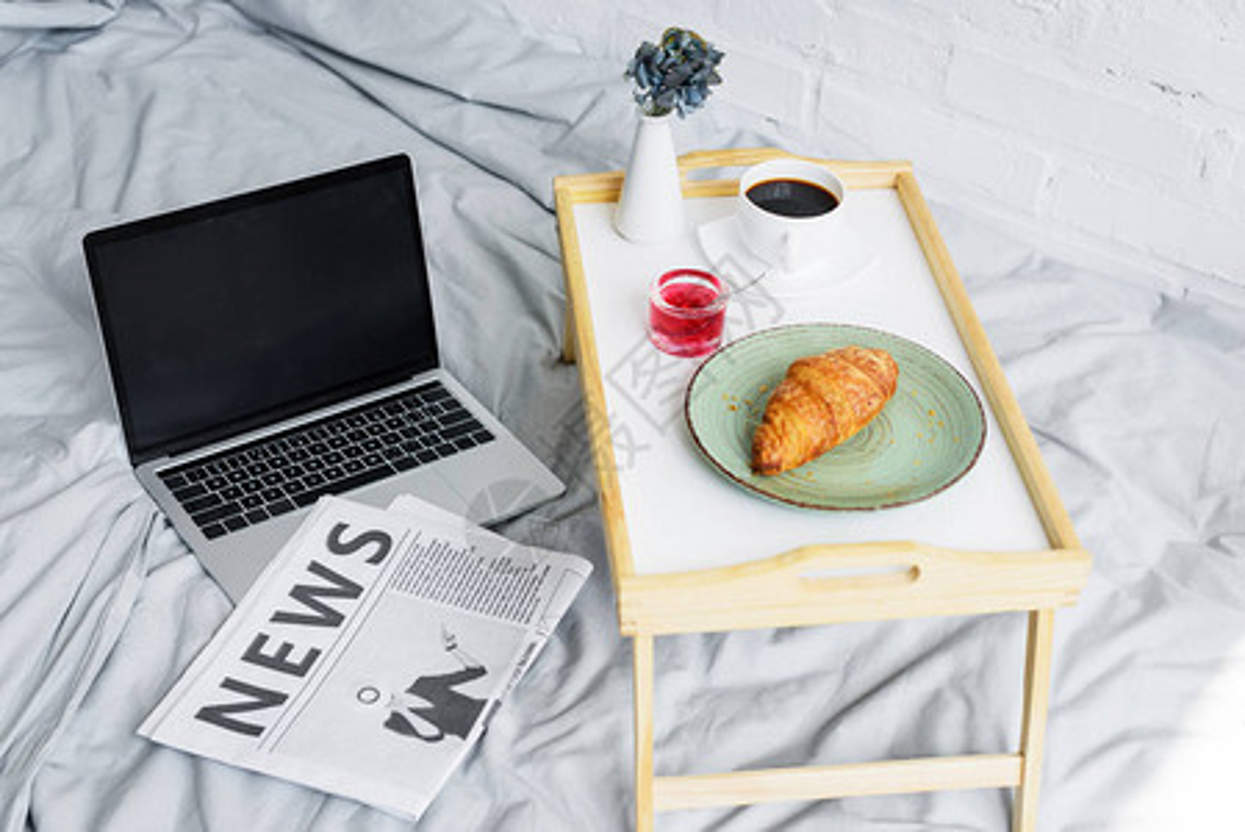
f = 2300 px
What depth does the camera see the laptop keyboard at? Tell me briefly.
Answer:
Approximately 2.06 m.
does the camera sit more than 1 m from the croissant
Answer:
Yes
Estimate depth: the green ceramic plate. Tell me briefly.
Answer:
Approximately 1.77 m.
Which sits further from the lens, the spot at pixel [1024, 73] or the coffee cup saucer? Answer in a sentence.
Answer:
It would be the spot at pixel [1024, 73].
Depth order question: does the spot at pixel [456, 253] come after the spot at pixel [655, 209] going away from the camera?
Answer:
Yes
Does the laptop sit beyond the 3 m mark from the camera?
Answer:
No
